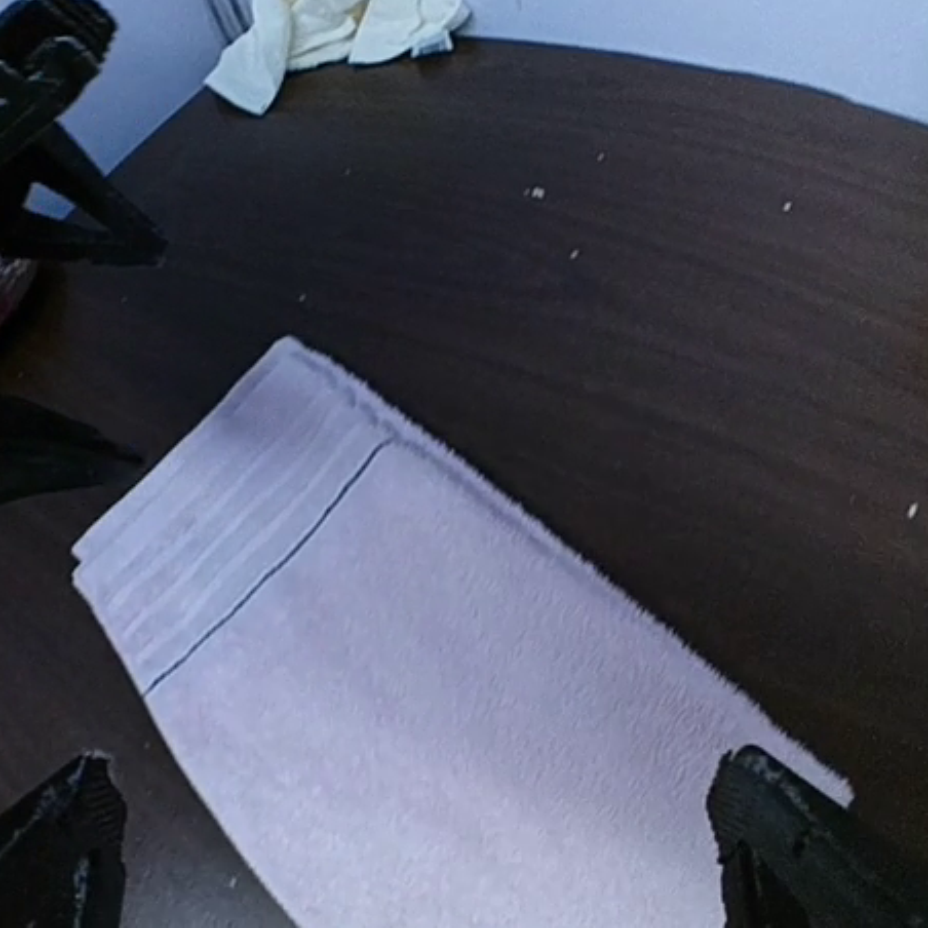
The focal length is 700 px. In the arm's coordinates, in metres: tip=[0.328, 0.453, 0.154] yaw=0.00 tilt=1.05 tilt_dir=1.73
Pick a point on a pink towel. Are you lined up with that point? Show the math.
Pink towel: pixel (428, 721)
Spot straight below the gripper: (531, 830)
Error right in the picture ≈ -0.034 m
Error up in the picture ≈ 0.041 m
Picture right, in the arm's axes = (cos(yaw), sin(yaw)) = (cos(0.00), sin(0.00)) = (1.000, 0.000)
Picture up, in the arm's axes = (-sin(yaw), cos(yaw)) = (0.000, 1.000)
Move = error right · picture right + error up · picture up = -0.034 · (1.000, 0.000) + 0.041 · (0.000, 1.000) = (-0.034, 0.041) m
Target = tip + move = (0.328, 0.453) + (-0.034, 0.041) = (0.294, 0.494) m
Distance to move = √((-0.034)² + 0.041²) = 0.053 m
Lined up (within 0.02 m)? 0.053 ≥ 0.02, so no
